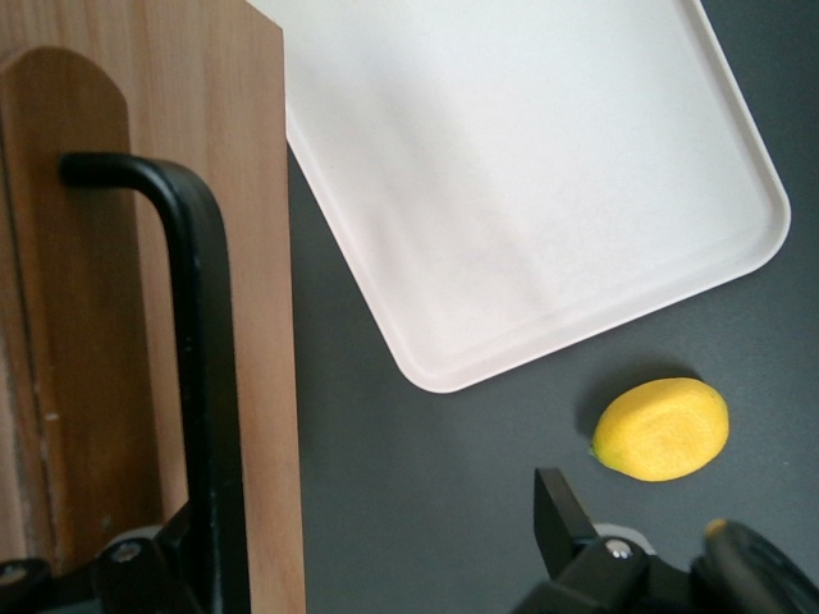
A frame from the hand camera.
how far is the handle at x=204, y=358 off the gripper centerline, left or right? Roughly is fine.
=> From here, 4 centimetres to the left.
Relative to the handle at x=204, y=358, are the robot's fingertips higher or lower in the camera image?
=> The robot's fingertips are lower in the camera image.
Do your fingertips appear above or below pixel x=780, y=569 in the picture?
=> In the picture, the fingertips are above pixel x=780, y=569.
